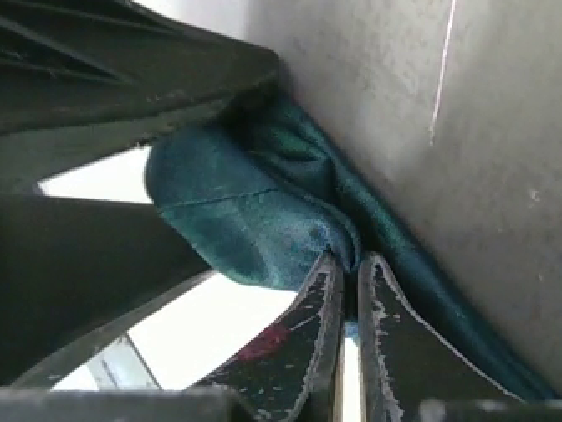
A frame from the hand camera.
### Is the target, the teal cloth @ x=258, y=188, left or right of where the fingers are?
Compared with the jaws, the teal cloth @ x=258, y=188 is off to the left.

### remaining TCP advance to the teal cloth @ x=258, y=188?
The forward distance from the fingertips along the tool axis to the teal cloth @ x=258, y=188 is 10 mm.

